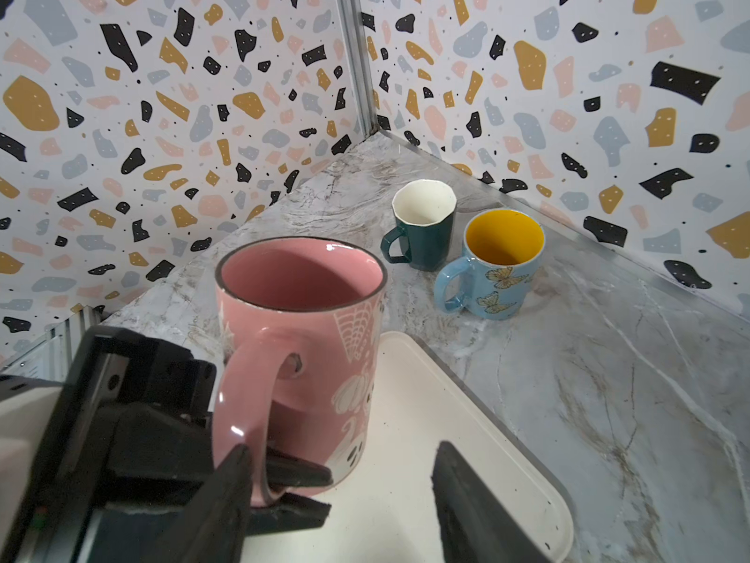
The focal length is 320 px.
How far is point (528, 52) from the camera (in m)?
0.411
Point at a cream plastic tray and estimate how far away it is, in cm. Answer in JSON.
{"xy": [382, 524], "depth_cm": 33.3}
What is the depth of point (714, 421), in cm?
31.8
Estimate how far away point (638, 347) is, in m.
0.370
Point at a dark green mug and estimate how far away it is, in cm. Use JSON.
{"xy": [426, 198], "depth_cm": 45.6}
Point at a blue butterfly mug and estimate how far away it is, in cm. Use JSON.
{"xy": [495, 268], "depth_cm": 34.4}
